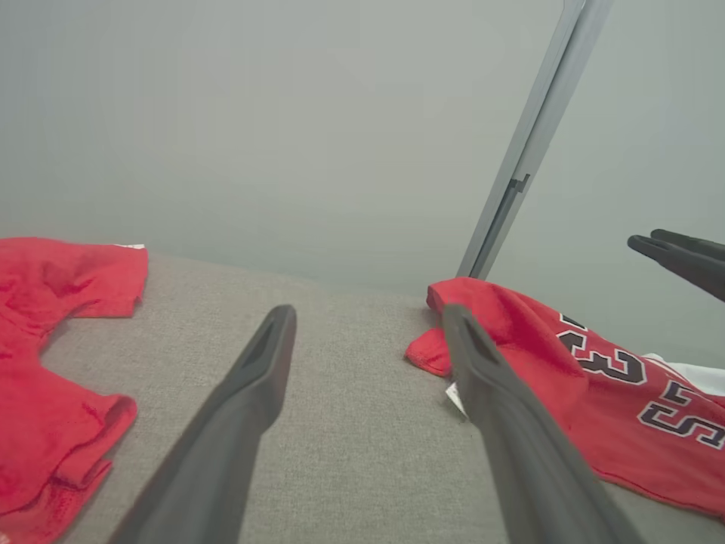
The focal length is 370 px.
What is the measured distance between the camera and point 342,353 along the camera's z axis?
29.7 cm

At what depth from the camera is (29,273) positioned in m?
0.258

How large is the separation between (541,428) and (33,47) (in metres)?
0.733

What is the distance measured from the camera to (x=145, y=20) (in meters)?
0.508

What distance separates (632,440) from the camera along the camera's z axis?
0.258 meters

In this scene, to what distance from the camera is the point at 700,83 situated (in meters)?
0.606

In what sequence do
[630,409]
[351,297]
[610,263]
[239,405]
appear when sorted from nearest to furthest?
[239,405], [630,409], [351,297], [610,263]

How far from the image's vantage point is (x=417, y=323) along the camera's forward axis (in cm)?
37.2

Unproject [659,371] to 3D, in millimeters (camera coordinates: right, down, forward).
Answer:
(272, 91, 320)

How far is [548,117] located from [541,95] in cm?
4.1

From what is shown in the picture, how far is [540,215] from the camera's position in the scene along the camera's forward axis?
70.5 cm

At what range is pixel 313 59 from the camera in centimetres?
54.9

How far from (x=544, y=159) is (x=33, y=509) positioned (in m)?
0.749

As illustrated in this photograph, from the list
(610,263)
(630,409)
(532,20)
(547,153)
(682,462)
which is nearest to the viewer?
(682,462)

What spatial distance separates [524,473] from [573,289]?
84.8 cm

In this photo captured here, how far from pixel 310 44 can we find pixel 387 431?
0.533 meters

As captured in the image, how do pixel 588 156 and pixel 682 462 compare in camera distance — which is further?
pixel 588 156

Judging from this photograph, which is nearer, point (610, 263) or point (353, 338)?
point (353, 338)

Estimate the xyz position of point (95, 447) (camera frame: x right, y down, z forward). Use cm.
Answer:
(-13.0, 8.6, 17.7)

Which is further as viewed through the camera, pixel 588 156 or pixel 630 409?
pixel 588 156

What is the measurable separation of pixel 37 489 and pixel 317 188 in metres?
0.541

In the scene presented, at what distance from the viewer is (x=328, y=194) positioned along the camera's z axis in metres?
0.644

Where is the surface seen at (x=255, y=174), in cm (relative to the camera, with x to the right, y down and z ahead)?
(-17.3, -15.7, 61.7)
